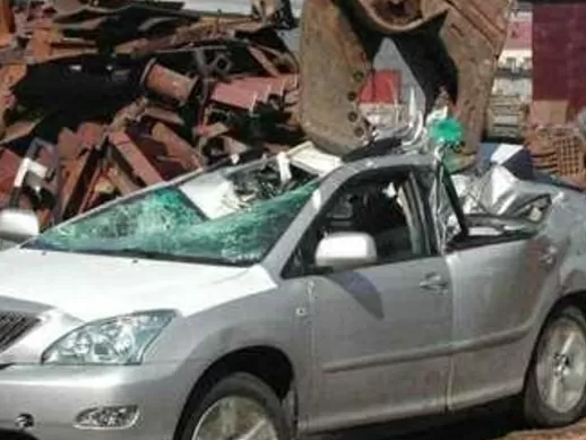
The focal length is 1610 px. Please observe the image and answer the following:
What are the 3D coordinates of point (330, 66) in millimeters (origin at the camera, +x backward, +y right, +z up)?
(-10574, 249, 1011)

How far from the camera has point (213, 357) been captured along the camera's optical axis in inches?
281

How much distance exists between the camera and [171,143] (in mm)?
15231

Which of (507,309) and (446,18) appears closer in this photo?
(507,309)

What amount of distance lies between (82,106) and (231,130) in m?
1.94

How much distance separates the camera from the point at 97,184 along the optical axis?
1472 cm

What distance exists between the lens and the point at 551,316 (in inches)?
383

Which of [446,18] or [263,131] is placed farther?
[263,131]

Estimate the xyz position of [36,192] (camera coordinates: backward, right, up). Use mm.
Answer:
(-15068, -2393, 254)

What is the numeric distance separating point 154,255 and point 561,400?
3.25 meters

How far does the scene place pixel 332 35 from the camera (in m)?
10.6

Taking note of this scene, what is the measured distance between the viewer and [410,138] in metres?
9.47

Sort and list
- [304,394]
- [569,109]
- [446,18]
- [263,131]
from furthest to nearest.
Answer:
[569,109]
[263,131]
[446,18]
[304,394]

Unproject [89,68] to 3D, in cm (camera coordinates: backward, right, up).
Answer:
(-1657, -209, 156)

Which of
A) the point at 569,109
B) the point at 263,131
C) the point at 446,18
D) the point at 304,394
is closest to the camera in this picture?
the point at 304,394

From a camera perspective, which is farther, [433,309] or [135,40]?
[135,40]

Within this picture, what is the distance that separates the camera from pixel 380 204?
8644 millimetres

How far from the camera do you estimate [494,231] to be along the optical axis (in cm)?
937

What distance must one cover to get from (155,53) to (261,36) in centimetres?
138

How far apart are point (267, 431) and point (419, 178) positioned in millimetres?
1974

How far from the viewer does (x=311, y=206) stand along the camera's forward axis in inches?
318

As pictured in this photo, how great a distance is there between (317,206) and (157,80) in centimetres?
812

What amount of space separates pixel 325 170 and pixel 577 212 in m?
2.20
